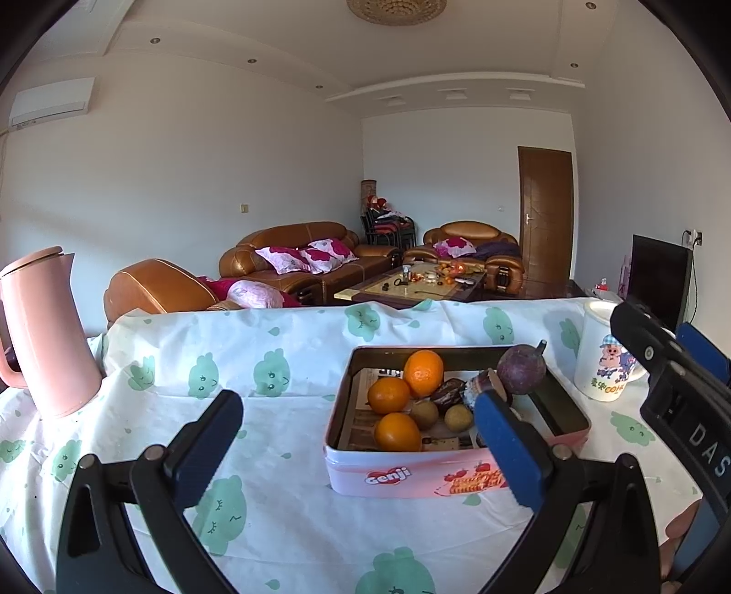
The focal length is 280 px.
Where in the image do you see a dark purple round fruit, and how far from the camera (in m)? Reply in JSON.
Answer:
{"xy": [521, 369], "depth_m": 0.218}

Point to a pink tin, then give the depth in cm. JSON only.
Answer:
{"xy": [411, 476], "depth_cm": 15.3}

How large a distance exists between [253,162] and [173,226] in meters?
1.18

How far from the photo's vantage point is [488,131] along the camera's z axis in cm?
358.9

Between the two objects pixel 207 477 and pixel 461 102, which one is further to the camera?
pixel 461 102

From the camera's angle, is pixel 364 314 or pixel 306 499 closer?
pixel 306 499

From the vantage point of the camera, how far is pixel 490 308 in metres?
0.35

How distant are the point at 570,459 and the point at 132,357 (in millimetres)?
454

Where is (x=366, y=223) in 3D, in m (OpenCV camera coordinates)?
(0.021, -1.169, 4.357)

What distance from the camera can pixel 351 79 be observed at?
2.98 meters

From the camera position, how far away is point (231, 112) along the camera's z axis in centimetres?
226.1

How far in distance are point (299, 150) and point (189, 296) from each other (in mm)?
2944

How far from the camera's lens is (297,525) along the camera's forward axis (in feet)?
0.44

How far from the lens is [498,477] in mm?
149

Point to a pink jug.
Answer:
(45,334)

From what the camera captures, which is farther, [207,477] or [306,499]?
[306,499]

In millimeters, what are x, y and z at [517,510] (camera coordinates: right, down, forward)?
(109, 147, 131)

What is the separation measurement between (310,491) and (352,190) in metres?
4.65

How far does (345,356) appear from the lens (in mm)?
319

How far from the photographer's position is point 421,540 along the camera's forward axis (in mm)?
124

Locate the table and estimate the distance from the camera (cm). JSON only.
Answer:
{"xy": [283, 412], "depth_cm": 25.6}
